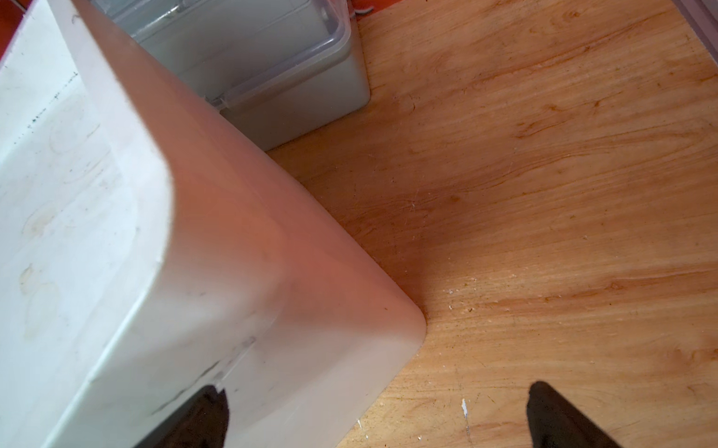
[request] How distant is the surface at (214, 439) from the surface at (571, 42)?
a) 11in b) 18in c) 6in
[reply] b
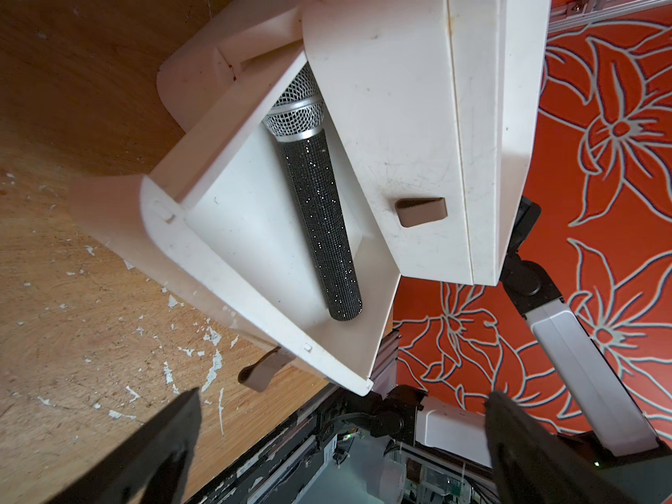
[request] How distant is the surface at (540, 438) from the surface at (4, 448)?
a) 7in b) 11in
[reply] b
